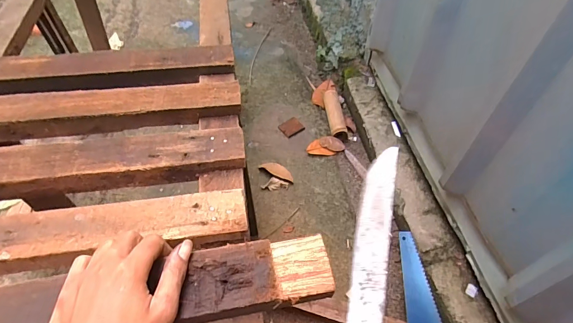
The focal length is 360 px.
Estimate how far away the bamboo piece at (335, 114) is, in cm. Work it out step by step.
Opposite edges: (330, 89), (342, 140)
True span ≈ 16.8 cm
Apparent span = sqrt((342 - 330)^2 + (140 - 89)^2) = 52 px
Depth = focal length * true span / apparent span = 360 * 16.8 / 52 = 116.3 cm
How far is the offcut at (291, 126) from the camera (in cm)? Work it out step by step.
Opposite edges: (282, 133), (300, 121)
True span ≈ 6.6 cm
Apparent span = sqrt((300 - 282)^2 + (133 - 121)^2) = 22 px
Depth = focal length * true span / apparent span = 360 * 6.6 / 22 = 108.0 cm
